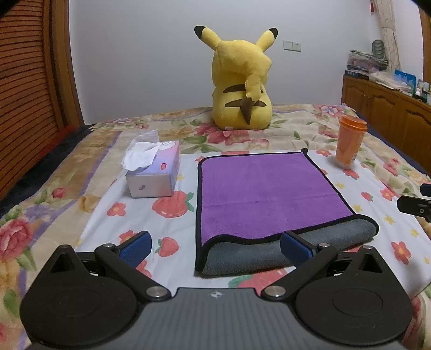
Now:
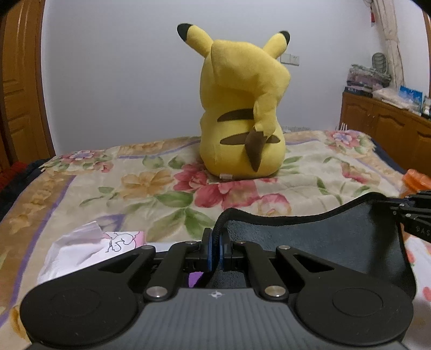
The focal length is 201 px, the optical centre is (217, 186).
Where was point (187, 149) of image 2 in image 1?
[204, 114]
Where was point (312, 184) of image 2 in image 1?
[289, 134]
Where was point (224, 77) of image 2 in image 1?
[226, 64]
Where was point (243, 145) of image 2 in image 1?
[239, 107]
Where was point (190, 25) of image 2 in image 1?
[203, 27]
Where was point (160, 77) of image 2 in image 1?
[180, 62]
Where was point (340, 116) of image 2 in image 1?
[341, 97]
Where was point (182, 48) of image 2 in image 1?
[198, 38]
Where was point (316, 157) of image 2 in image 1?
[301, 121]
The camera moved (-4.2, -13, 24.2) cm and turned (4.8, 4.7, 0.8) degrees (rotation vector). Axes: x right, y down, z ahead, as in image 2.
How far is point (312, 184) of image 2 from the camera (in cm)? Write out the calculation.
Same point in image 1: (289, 134)
Lens distortion: too large to triangulate
Estimated depth: about 49.0 cm
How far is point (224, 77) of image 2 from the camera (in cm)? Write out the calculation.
Same point in image 1: (226, 64)
Lens distortion: too large to triangulate
Estimated depth: about 39.3 cm
